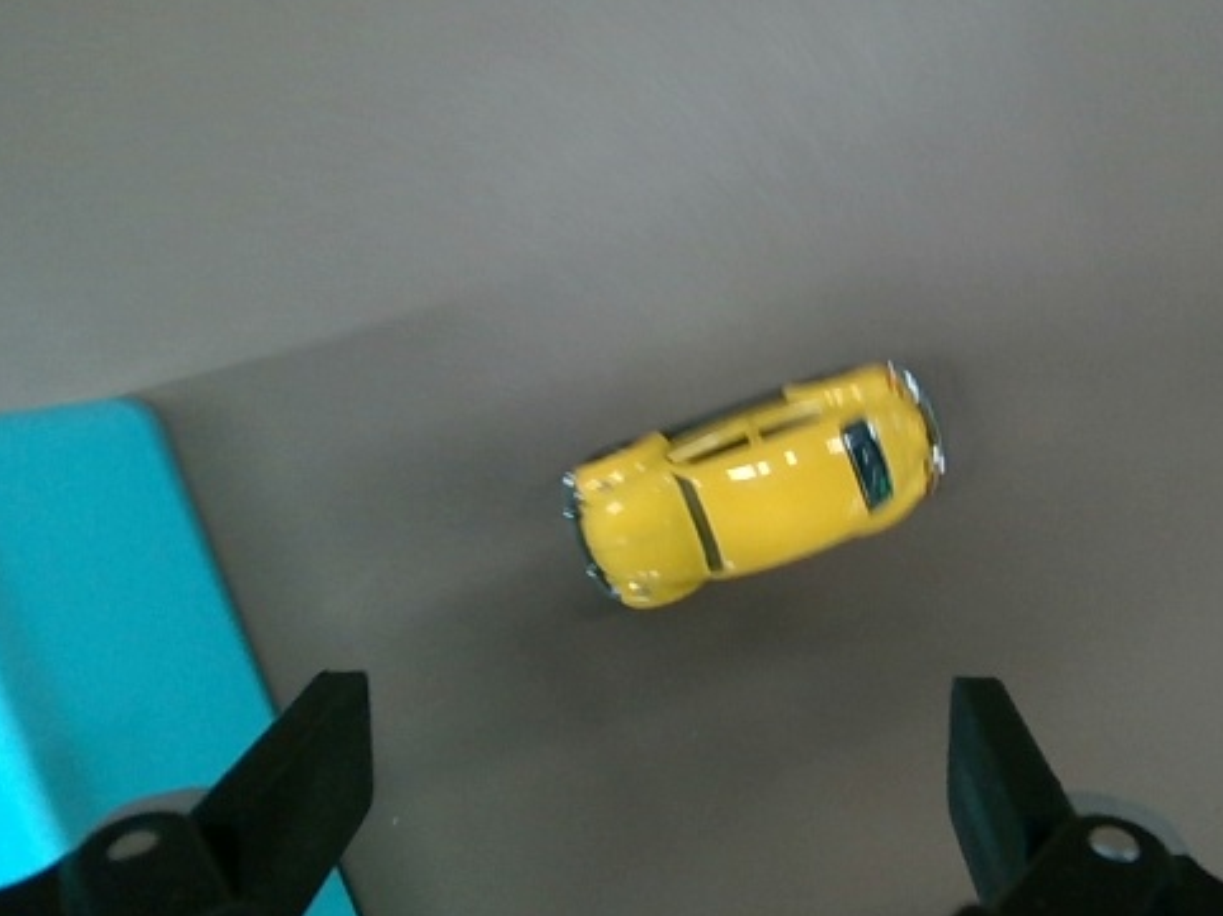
The longest visible dimension of the car is 4 in.
The physical width of the car comes out to 2 in.
The range from the camera to the car is 10 in.
From the viewpoint of this photo, the teal bin is 9 in away.
